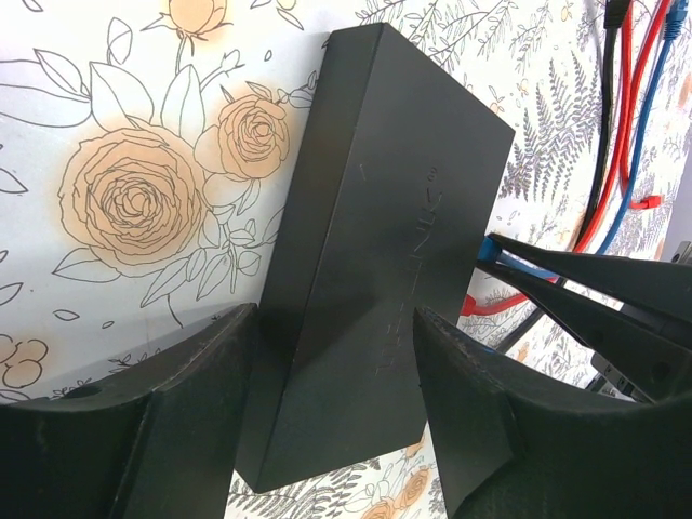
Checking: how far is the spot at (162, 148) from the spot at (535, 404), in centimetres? Straight-line distance, the spot at (162, 148) to the spot at (535, 404): 10.9 cm.
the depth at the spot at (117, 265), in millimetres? From the lens, the spot at (117, 265) is about 117 mm away.
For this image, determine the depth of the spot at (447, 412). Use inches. In camera coordinates, the spot at (447, 412) has a depth of 4.0 in.
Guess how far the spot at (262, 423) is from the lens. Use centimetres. Looking through the camera, the spot at (262, 423) is about 14.1 cm away.
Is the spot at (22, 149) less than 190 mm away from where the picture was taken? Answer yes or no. Yes
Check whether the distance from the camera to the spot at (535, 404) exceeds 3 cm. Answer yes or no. Yes
